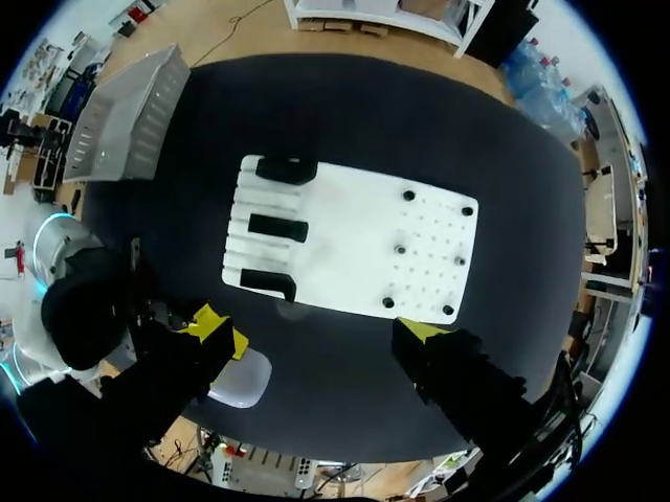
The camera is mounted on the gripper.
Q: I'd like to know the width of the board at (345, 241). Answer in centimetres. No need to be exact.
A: 16 cm
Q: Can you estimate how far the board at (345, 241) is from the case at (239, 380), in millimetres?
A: 175 mm
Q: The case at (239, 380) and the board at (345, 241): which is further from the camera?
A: The board
